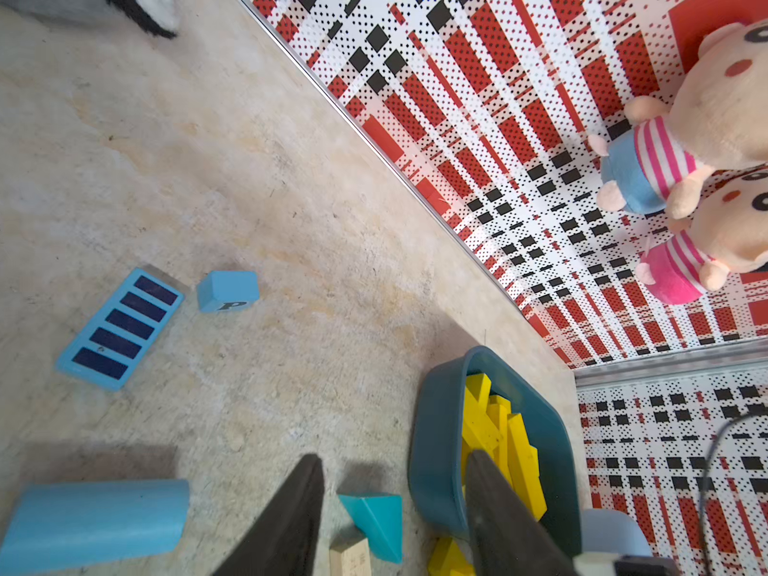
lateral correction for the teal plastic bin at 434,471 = 3.4 centimeters to the right
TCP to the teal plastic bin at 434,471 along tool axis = 11.1 centimeters
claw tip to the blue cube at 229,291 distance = 15.7 centimeters
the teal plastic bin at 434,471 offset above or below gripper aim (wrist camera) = 16.1 centimeters down
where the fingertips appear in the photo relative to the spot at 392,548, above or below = above
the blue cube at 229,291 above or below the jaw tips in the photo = above
